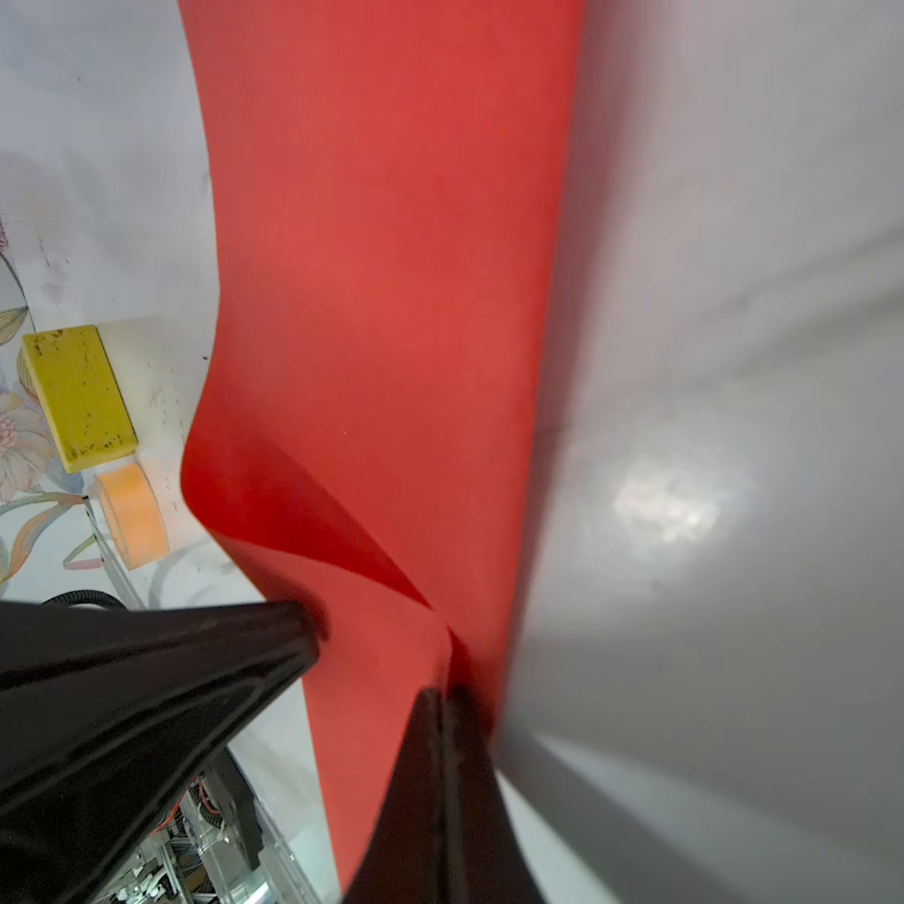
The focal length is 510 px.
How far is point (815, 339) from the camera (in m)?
0.040
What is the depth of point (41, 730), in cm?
8.5
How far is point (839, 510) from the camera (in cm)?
4.3
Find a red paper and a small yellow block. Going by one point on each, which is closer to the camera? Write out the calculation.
Red paper: pixel (384, 114), depth ≈ 6.0 cm
Small yellow block: pixel (73, 378), depth ≈ 23.8 cm
Compare the depths: 6.0 < 23.8
Closer: red paper
